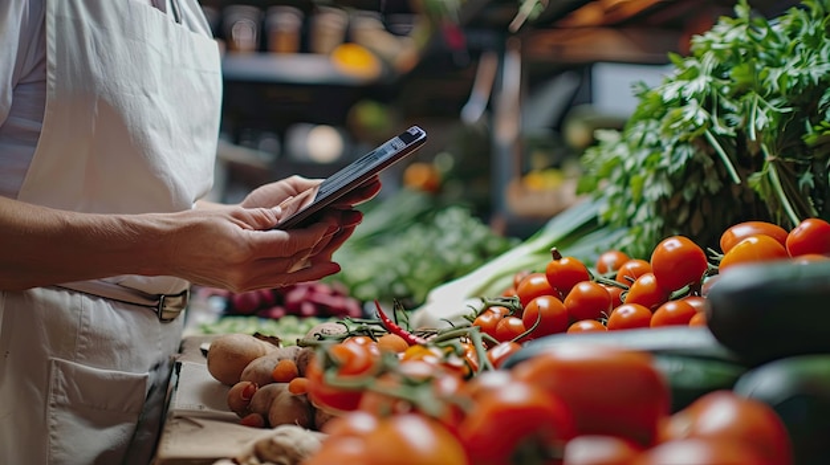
the green zucchini near (668, 353) real width:
5 centimeters.
camera-to-potato near (235, 355) distance:
110 centimeters.
far object the green zucchini near (668, 353) vs the smartphone:
The smartphone.
the smartphone long side:
16 centimeters.
distance from camera to the red tomato near (602, 387):
70 centimeters.
max dimension of the red tomato near (602, 387):
9 centimeters.
